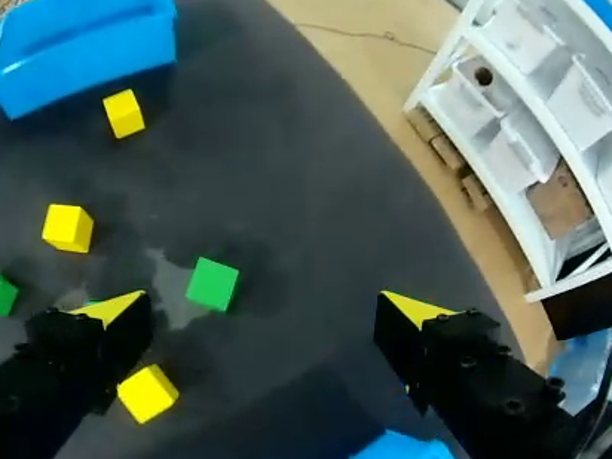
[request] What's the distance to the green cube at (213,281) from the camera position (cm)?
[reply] 20.4
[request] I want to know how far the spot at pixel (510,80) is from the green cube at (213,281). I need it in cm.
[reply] 119.4
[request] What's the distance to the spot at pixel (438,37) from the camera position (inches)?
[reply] 68.4
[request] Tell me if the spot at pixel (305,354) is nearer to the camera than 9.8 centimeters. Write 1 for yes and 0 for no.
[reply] 0
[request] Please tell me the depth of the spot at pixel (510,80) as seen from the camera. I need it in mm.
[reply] 875
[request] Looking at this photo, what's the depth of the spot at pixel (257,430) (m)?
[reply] 0.199
